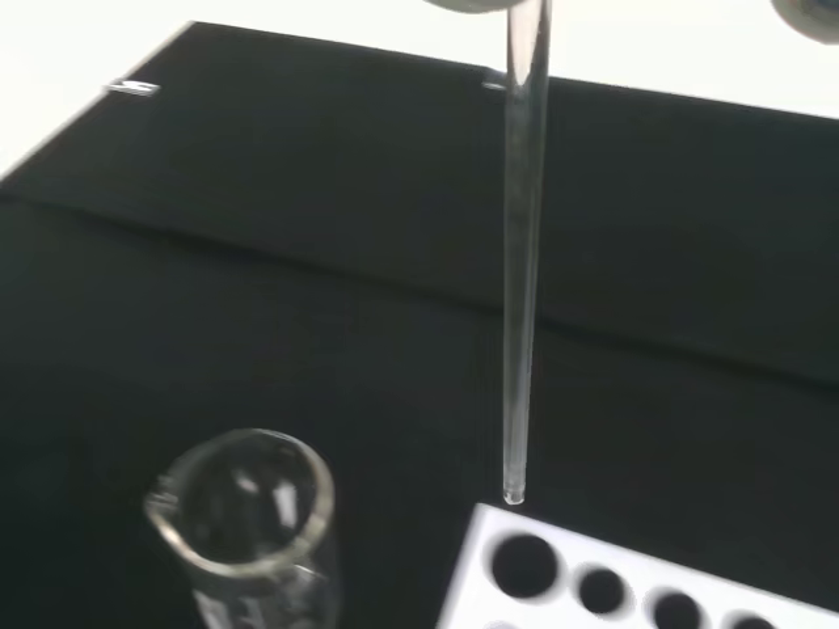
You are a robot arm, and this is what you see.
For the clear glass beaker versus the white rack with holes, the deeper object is the clear glass beaker.
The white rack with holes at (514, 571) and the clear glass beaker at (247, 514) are 13.5 cm apart.
